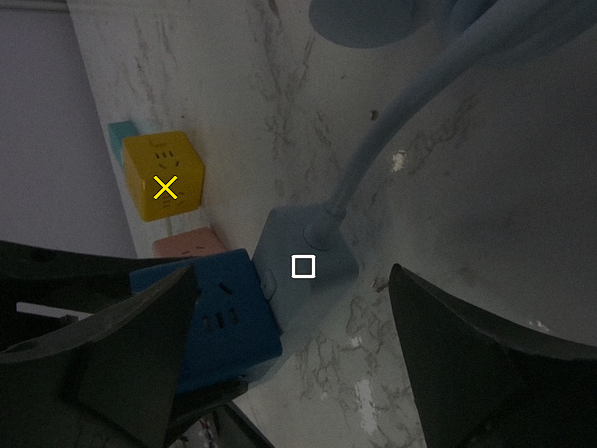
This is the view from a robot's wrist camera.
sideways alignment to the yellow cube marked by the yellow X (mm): left: 117
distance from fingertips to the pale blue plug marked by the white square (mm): 6
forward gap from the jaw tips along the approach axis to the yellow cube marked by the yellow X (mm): 162
